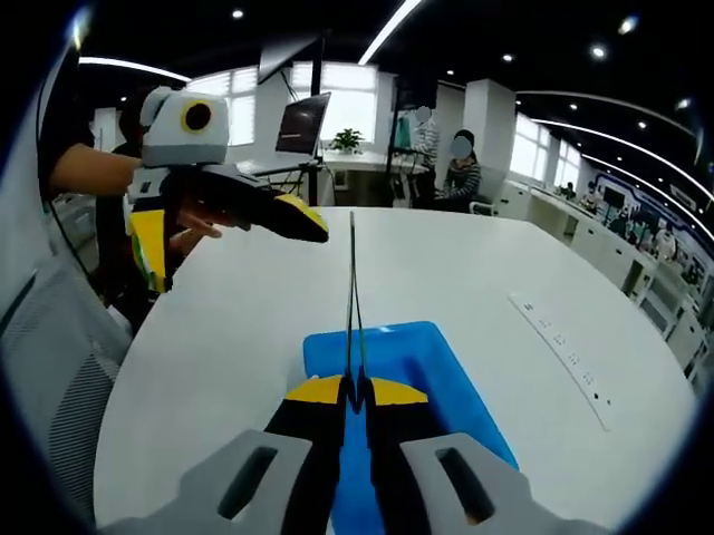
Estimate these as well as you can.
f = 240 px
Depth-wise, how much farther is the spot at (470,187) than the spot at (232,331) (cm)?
158.4
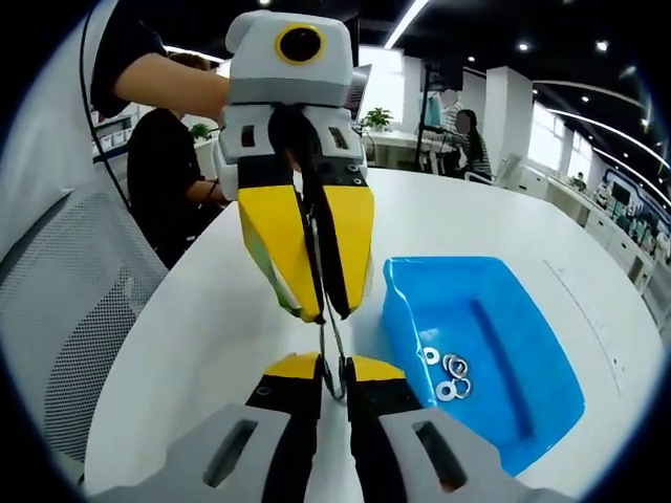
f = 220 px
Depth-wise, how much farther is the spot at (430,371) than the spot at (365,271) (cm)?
6.6
